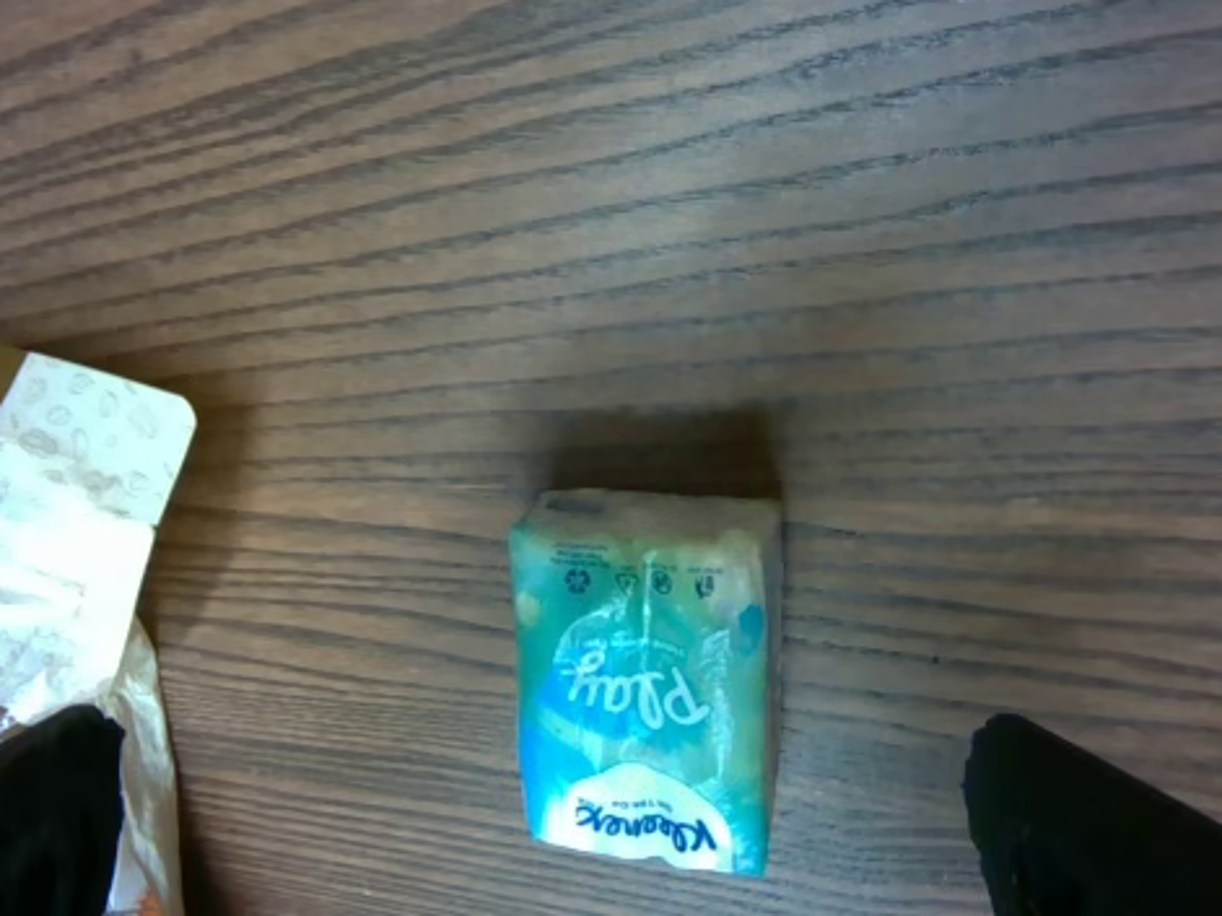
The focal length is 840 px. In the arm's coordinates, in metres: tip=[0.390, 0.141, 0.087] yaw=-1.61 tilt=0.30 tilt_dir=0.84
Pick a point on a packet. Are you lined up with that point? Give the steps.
Packet: pixel (644, 569)
Where the gripper would land: (638, 577)
Error right in the picture ≈ 0.001 m
Error up in the picture ≈ 0.001 m
Picture right, in the arm's axes = (cos(yaw), sin(yaw)) = (cos(-1.61), sin(-1.61)) = (-0.039, -0.999)
Picture up, in the arm's axes = (-sin(yaw), cos(yaw)) = (0.999, -0.039)
Move = error right * picture right + error up * picture up = 0.001 * (-0.039, -0.999) + 0.001 * (0.999, -0.039) = (0.001, -0.001) m
Target = tip + move = (0.390, 0.141) + (0.001, -0.001) = (0.391, 0.140) m
Length of the move = sqrt(0.001^2 + (-0.001)^2) = 0.001 m
Lined up (within 0.02 m)? 0.001 < 0.02, so yes
